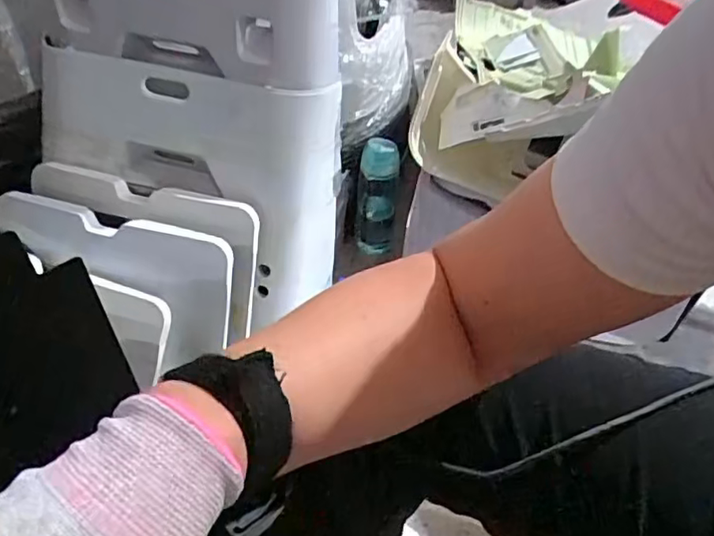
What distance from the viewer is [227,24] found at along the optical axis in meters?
0.764

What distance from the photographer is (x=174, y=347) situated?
0.891 m

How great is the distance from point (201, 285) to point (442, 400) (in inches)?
21.52

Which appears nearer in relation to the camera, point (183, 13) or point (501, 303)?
point (501, 303)

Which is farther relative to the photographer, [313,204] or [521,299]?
[313,204]

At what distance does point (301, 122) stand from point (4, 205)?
439mm

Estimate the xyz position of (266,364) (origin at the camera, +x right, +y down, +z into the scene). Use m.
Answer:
(-0.035, 0.038, 0.236)

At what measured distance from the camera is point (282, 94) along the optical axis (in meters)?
0.806

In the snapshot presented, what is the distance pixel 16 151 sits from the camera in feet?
3.962

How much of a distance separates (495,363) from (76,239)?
65.5 cm

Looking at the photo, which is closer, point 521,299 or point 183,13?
point 521,299

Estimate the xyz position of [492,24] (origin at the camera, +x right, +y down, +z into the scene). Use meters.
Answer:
(0.268, -0.483, 1.194)

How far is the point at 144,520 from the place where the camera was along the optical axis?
0.188 meters

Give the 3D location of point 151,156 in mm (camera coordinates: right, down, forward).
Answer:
(-316, -172, 927)

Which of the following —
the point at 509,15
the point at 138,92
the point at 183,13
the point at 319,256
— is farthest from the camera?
the point at 509,15

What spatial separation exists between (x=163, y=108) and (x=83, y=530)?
773 millimetres

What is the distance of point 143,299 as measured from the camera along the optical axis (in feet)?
2.591

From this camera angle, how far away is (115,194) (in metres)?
0.864

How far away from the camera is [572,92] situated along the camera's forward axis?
93.1cm

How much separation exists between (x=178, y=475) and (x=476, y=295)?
213mm

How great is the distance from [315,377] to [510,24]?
45.79 inches

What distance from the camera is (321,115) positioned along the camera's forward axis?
34.53 inches

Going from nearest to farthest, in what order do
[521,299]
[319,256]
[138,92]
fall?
[521,299]
[138,92]
[319,256]
